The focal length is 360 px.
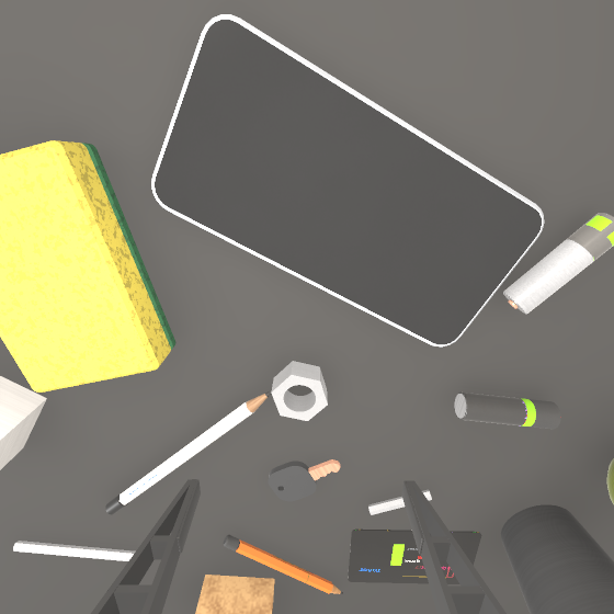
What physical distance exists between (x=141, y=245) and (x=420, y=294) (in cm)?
13.1

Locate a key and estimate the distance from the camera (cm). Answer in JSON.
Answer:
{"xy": [298, 478], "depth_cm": 21.5}

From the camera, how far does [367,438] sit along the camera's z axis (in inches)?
8.15

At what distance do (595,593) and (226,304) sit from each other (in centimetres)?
23.2

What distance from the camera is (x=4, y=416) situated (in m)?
0.178

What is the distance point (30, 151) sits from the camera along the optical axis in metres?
0.128

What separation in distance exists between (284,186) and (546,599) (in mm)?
247

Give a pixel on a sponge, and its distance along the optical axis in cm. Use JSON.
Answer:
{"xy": [72, 272], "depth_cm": 14.5}

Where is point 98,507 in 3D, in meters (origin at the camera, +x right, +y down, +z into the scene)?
(-0.136, 0.130, 0.231)

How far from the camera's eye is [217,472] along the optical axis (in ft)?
0.717

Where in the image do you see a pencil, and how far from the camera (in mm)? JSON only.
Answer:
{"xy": [186, 453], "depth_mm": 203}

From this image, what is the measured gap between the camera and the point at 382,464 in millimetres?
214

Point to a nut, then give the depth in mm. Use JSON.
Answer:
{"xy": [299, 402], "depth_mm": 191}

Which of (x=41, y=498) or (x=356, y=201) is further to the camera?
(x=41, y=498)

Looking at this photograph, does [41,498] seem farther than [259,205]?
Yes

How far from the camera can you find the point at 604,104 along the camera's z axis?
0.466 ft

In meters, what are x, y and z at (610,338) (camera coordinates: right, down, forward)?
(0.154, 0.016, 0.181)

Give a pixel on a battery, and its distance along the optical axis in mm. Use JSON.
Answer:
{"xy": [563, 263], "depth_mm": 153}

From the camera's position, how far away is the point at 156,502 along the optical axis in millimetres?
229

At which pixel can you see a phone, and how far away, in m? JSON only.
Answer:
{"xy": [337, 188], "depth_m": 0.147}

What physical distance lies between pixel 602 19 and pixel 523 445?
203 mm

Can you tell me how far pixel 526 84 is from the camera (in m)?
0.140
